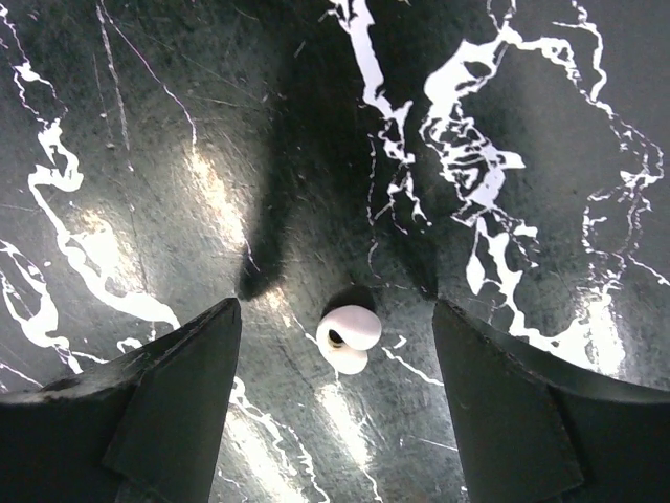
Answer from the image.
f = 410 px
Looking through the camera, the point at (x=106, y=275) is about 155 mm away.
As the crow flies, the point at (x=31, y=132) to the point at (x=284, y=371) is 125 mm.
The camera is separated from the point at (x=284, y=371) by 173 mm.
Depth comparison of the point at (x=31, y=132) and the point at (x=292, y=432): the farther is the point at (x=292, y=432).
